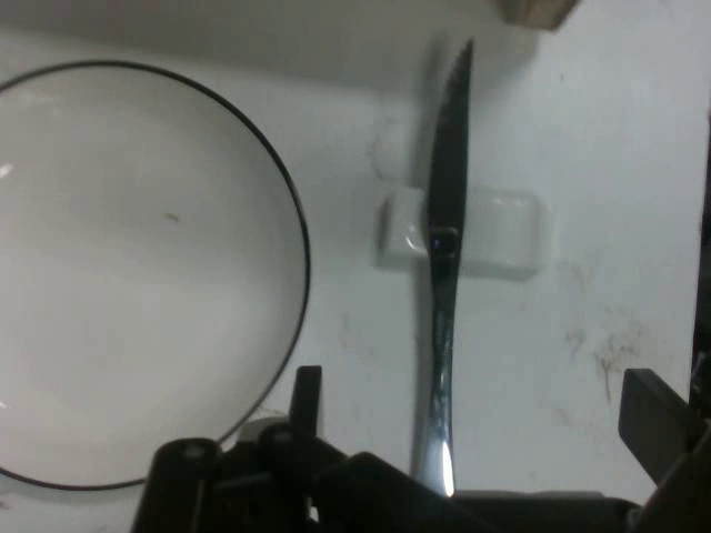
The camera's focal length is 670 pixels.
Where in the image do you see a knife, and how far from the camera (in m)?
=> (441, 289), 0.292 meters
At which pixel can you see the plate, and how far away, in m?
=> (122, 278), 0.299 meters
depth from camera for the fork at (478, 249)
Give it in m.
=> This photo doesn't show any fork.
